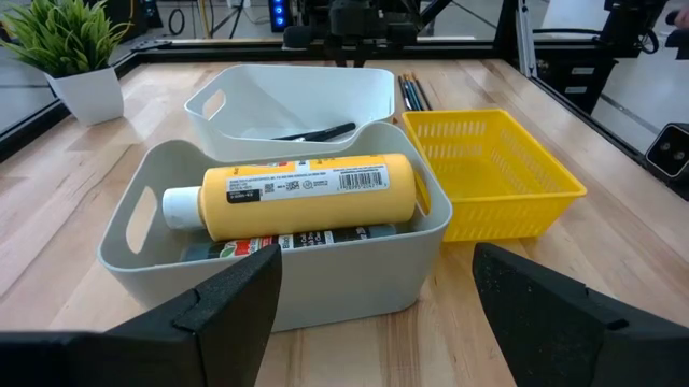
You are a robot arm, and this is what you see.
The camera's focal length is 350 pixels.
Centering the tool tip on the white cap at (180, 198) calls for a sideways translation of 11.9 cm to the left.
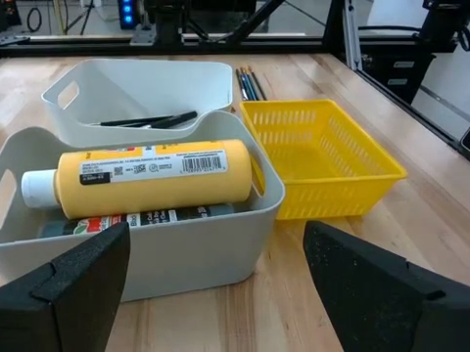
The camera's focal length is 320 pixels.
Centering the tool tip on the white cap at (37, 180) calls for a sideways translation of 11.9 cm to the left.
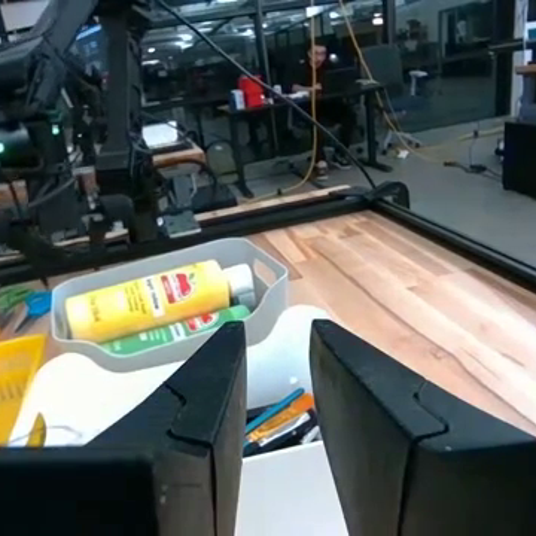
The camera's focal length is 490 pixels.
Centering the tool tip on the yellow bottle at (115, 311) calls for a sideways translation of 11.3 cm to the left.
